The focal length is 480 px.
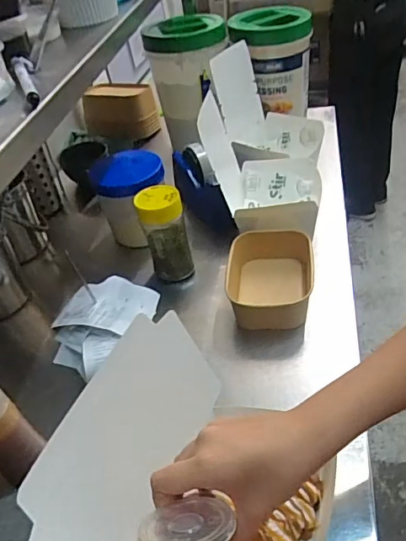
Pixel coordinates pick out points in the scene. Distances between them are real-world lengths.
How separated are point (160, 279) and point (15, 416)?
0.312m

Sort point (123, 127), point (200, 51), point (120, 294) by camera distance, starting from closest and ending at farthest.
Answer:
point (120, 294)
point (200, 51)
point (123, 127)

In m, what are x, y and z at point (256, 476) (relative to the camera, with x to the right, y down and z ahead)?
(0.038, 0.147, 0.329)

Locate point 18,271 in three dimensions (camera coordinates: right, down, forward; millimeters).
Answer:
(-293, 5, 813)

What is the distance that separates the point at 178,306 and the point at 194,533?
1.423 feet

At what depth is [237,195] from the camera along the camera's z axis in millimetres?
880

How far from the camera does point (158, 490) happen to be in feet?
1.112

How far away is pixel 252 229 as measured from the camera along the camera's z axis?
747 millimetres

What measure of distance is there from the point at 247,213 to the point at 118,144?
0.552 m

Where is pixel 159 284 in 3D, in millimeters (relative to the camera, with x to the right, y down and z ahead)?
(-66, 25, 770)

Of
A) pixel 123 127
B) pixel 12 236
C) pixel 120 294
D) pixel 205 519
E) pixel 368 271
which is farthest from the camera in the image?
pixel 368 271

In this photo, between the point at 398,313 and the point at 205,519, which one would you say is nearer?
the point at 205,519

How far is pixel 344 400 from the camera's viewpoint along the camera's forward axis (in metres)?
0.356

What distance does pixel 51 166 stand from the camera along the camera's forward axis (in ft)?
3.302

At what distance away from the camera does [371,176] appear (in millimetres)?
2131

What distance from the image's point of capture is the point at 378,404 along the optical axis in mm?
354

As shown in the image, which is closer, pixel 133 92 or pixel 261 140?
pixel 261 140

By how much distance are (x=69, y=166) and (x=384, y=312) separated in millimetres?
1239

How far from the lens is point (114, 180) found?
0.768 meters

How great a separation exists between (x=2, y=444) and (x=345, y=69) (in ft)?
6.105

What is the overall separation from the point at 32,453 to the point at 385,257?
5.627 feet

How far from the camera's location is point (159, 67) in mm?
957
